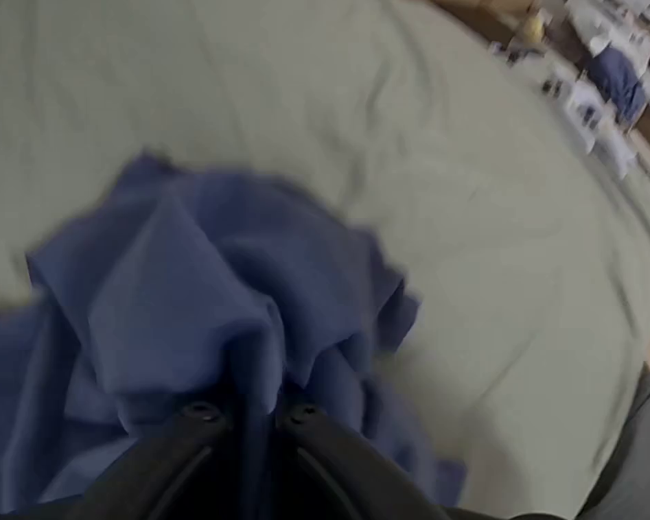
The depth of pixel (x=14, y=64) is 0.219 m.
Taking depth into account, pixel (x=486, y=64) and pixel (x=592, y=338) are 0.400 m apart.
The distance between the lens and pixel (x=578, y=186) is 0.419 m.
